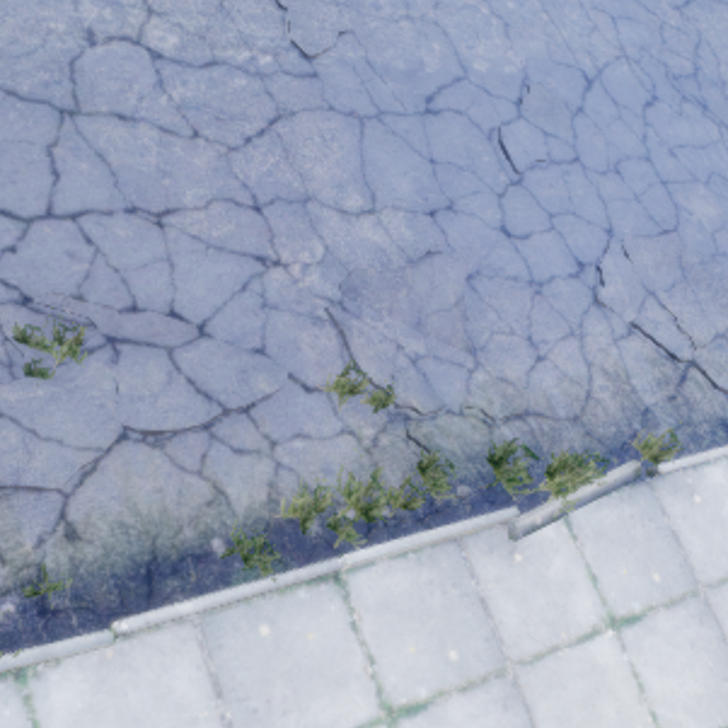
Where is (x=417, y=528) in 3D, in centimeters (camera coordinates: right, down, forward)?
(39, 122, 550)

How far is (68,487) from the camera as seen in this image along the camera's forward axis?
15.7ft

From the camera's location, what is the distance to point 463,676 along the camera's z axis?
5060 mm

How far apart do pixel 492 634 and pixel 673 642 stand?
5.30ft

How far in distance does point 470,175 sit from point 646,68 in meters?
3.56

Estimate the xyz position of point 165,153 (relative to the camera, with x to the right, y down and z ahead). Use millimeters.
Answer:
(-1561, -1605, 6376)

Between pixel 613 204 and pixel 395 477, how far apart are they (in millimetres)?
4208

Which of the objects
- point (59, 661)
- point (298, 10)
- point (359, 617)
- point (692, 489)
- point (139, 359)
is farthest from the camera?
point (298, 10)

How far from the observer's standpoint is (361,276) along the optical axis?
21.0ft

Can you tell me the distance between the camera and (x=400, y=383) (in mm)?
6030

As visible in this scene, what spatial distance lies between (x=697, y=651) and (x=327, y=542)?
313 cm

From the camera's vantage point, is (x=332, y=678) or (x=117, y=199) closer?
(x=332, y=678)

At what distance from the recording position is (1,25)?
6415mm

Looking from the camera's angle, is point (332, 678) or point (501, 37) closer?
point (332, 678)

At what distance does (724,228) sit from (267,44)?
5179mm

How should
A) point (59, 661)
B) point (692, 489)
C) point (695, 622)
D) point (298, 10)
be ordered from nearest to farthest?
point (59, 661), point (695, 622), point (692, 489), point (298, 10)

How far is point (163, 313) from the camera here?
5645 millimetres

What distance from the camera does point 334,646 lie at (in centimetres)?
486

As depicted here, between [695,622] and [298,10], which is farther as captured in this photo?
[298,10]

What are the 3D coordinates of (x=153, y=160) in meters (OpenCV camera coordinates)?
(-1.64, -1.53, 6.30)

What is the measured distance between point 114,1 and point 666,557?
6555 millimetres

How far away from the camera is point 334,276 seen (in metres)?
6.38

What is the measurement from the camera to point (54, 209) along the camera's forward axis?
18.9 ft
